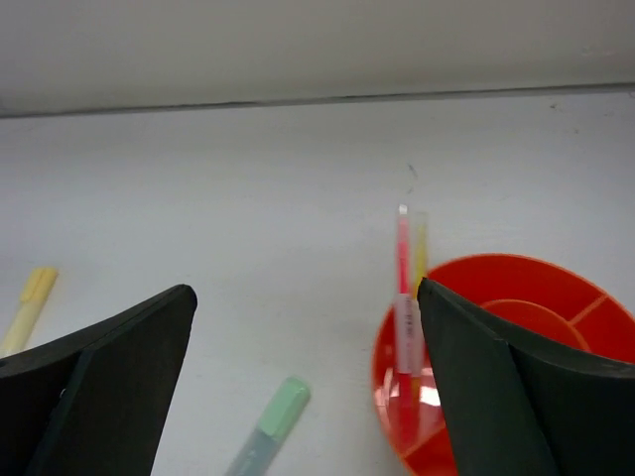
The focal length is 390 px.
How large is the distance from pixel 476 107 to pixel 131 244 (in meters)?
0.431

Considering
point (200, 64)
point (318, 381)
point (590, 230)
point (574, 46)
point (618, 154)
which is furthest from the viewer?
point (200, 64)

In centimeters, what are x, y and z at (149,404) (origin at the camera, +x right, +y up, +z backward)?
(-4.8, -4.7, -11.1)

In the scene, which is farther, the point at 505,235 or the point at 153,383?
the point at 505,235

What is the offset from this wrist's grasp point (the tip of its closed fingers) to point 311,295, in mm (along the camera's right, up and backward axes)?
(-3, -31, -215)

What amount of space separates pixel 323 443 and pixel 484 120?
0.374 meters

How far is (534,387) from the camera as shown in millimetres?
70

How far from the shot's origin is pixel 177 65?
552mm

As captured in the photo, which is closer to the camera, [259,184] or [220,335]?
[220,335]

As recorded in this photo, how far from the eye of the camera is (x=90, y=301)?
1.358 feet

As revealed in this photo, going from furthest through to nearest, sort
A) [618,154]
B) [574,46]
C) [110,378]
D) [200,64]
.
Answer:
1. [200,64]
2. [574,46]
3. [618,154]
4. [110,378]

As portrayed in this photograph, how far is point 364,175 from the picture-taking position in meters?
0.433

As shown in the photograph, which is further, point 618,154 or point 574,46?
point 574,46

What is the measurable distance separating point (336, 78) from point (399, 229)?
25.2 centimetres

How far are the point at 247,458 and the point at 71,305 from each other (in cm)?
26.1

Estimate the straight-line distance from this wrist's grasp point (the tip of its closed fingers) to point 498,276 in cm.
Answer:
15.5

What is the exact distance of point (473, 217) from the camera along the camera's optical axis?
0.374m

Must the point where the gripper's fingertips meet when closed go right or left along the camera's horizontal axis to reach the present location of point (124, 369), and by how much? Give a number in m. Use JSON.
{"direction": "left", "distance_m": 0.043}

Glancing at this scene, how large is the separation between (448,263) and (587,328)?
0.084 metres

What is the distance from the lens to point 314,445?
0.291m

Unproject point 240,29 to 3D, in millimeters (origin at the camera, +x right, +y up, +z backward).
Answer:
(-98, 264, -485)

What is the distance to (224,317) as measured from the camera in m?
0.369

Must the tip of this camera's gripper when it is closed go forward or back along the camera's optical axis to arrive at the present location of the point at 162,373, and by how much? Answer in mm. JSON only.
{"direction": "back", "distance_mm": 30}

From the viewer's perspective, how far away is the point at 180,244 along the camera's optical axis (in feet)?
1.421

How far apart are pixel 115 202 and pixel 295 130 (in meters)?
0.247

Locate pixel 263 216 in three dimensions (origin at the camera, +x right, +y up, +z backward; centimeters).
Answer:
(-6.1, 2.6, -43.0)

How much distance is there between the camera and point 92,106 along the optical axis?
2.142 feet
